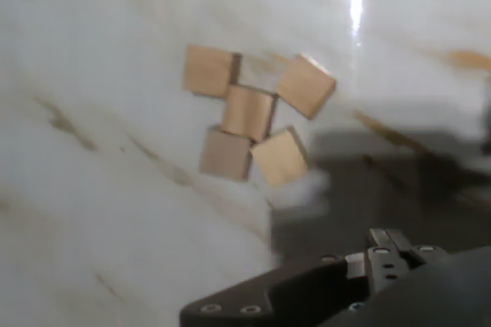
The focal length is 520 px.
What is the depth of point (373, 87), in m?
0.35
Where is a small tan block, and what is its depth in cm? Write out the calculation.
Position in the image: (306, 87)
Edges: (285, 70), (325, 100)
Span in pixels = √((325 - 285)² + (100 - 70)²) = 50 px
Actual span ≈ 3.1 cm
Depth = focal length × actual span / span in pixels = 520 × 3.1 / 50 = 32.2 cm
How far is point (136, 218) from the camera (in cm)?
37.3
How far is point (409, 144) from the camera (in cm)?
35.3
